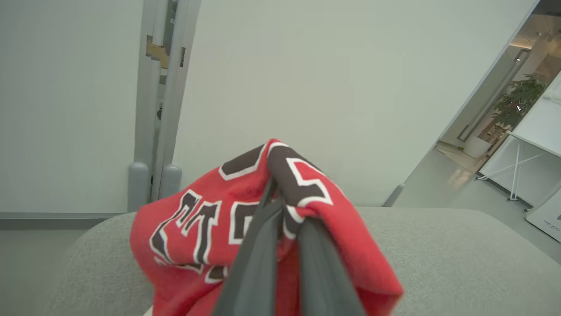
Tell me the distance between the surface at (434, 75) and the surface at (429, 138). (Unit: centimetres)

26.8

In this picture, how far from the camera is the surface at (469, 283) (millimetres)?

279

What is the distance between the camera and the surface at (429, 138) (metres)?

0.788

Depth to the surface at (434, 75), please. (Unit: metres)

0.610

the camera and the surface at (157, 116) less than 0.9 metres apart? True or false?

true

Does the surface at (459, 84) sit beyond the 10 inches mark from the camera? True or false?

true

